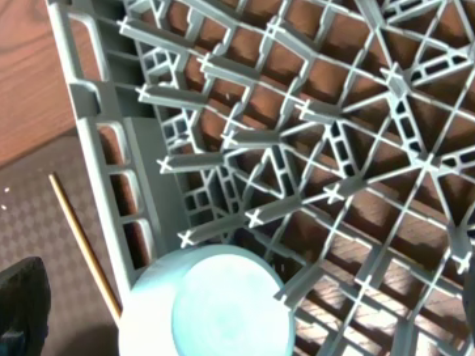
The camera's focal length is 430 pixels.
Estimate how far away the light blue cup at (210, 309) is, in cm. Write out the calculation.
True size ≈ 10.7 cm
Opposite edges: (123, 309), (287, 309)
Size in the image = 287 - 123 = 164 px
Distance = focal length * true size / size in the image = 430 * 10.7 / 164 = 28.1 cm
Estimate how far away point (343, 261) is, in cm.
32.5
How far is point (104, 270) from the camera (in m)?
0.41
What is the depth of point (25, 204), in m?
0.46
